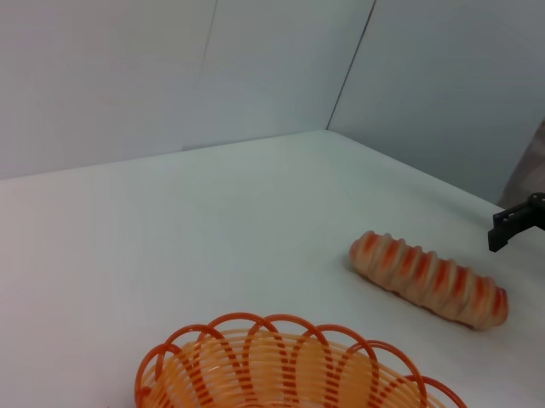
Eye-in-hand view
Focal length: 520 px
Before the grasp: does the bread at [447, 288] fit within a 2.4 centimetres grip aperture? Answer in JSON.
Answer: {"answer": false}
